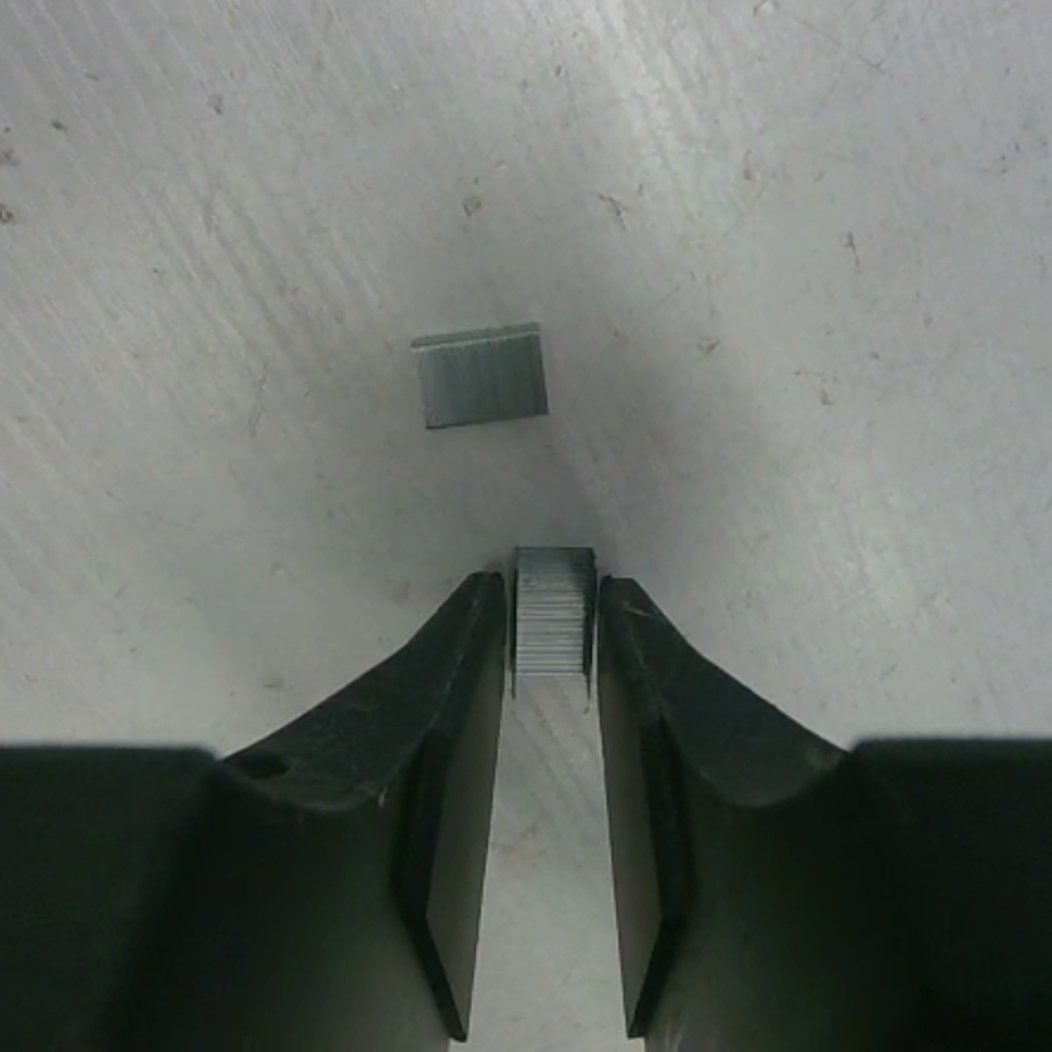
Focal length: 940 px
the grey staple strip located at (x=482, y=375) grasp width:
18 millimetres
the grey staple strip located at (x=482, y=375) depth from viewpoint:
136 millimetres
